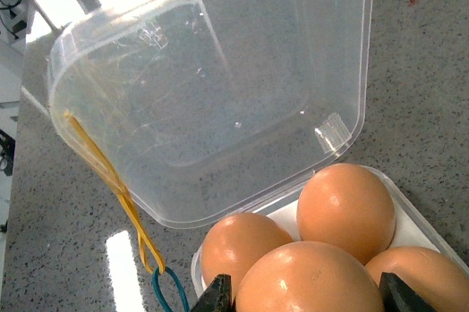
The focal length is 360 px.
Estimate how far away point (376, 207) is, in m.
0.14
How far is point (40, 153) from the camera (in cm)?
33.0
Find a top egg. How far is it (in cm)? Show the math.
Pixel: (345, 208)
Endpoints: (302, 191), (394, 228)
Span in the image = √((394 - 302)² + (228 - 191)²) = 99 px
Real span ≈ 4.0 cm
Depth = focal length · real span / span in the image = 360 · 4.0 / 99 = 14.5 cm
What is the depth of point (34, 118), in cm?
37.3
